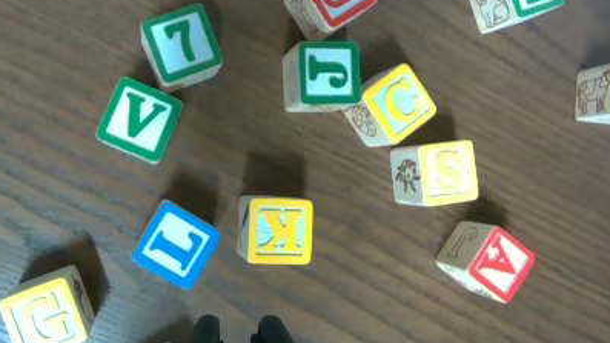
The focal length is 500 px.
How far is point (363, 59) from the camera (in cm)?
27.0
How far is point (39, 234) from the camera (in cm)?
24.2
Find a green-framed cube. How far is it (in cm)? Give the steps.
Pixel: (135, 128)
Edges: (126, 153), (153, 89)
Span in the image = √((153 − 126)² + (153 − 89)²) = 69 px
Actual span ≈ 3.1 cm
Depth = focal length × actual span / span in the image = 500 × 3.1 / 69 = 22.5 cm
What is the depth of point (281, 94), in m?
0.262
